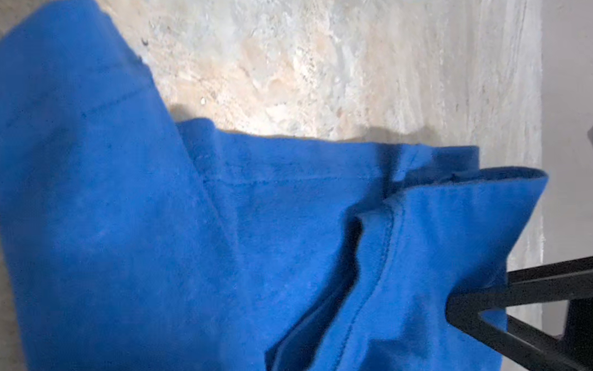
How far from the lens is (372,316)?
7.05 inches

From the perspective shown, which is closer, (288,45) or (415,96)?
(288,45)

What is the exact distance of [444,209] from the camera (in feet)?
0.739

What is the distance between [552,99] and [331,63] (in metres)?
0.551

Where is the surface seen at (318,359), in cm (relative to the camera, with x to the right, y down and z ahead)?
(0.8, 6.2, 14.3)

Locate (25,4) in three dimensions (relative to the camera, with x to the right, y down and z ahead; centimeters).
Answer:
(-6.3, -4.1, 8.1)

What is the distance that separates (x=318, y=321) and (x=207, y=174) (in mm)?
74

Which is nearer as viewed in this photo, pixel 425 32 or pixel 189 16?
pixel 189 16

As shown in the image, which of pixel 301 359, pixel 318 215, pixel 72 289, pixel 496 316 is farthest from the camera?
pixel 496 316

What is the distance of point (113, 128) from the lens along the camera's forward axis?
0.079m

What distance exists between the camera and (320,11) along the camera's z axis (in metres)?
0.184

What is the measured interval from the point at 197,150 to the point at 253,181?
0.088ft

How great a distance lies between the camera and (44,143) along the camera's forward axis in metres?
0.070

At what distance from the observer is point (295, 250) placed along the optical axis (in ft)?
0.481

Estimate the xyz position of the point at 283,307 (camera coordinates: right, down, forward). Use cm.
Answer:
(-0.5, 4.2, 13.8)

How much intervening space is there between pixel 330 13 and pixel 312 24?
0.017 meters

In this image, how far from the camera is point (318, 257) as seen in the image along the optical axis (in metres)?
0.157

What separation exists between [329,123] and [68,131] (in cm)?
12.9

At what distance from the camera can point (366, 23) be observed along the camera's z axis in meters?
0.218

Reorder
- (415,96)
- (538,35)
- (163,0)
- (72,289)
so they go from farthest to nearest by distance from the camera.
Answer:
(538,35), (415,96), (163,0), (72,289)

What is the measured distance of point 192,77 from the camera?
0.121 metres

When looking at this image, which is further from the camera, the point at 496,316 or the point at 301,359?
the point at 496,316

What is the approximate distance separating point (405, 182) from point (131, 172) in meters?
0.166
